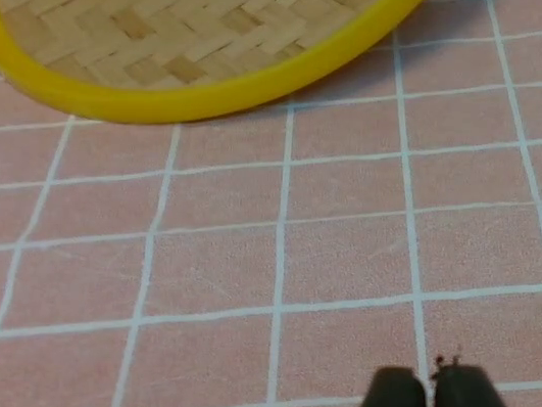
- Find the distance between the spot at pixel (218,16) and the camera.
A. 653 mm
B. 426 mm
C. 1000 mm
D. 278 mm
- B
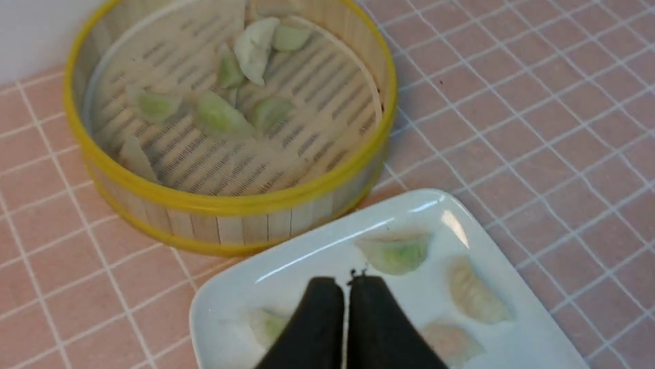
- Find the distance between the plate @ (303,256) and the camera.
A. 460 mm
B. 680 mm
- A
